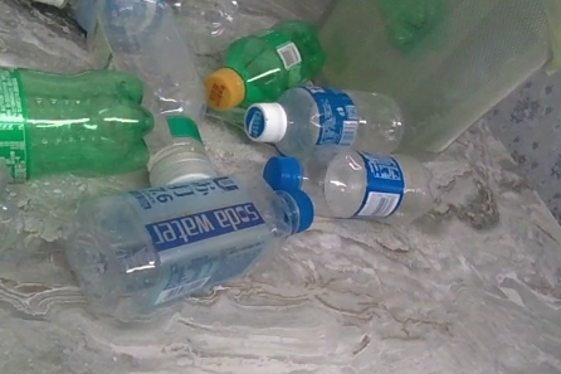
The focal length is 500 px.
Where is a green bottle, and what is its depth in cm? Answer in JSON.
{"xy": [49, 122], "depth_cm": 25.7}
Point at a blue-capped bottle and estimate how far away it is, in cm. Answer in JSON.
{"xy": [145, 248], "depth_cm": 24.4}
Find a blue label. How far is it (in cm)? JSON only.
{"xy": [335, 103], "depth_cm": 40.9}
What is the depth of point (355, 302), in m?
0.39
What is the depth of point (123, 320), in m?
0.27
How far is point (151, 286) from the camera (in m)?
0.25
